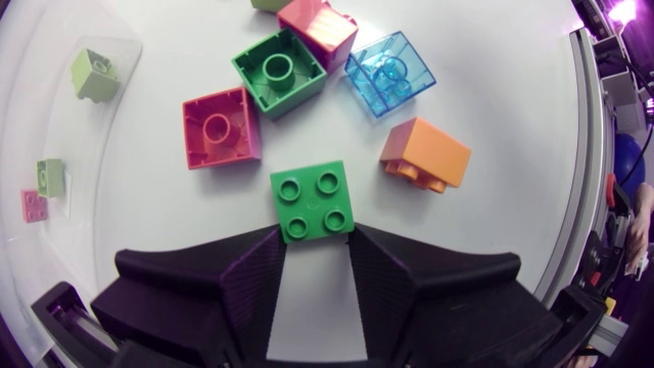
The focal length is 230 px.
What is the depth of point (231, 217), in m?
0.114
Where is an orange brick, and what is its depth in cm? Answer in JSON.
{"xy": [427, 154], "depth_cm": 8.7}
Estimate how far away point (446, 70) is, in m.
0.118
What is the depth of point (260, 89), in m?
0.108
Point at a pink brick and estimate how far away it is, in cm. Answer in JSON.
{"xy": [218, 127], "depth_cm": 9.9}
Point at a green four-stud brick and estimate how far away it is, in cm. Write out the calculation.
Pixel: (311, 200)
Edges: (305, 166), (319, 238)
Apparent span = √((319 - 305)² + (238 - 166)²) = 73 px
Actual span ≈ 3.2 cm
Depth = focal length · actual span / apparent span = 230 · 3.2 / 73 = 10.1 cm
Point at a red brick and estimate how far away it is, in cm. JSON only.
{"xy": [319, 29], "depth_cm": 8.6}
